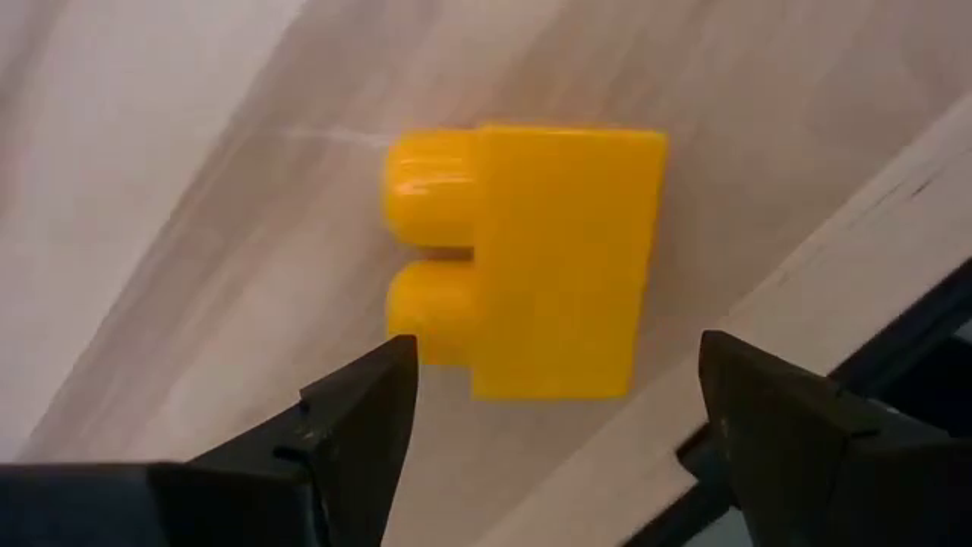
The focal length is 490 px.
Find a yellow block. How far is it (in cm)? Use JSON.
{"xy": [535, 195], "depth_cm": 10.1}
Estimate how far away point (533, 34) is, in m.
0.119
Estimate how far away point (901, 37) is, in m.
0.122
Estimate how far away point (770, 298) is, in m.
0.148
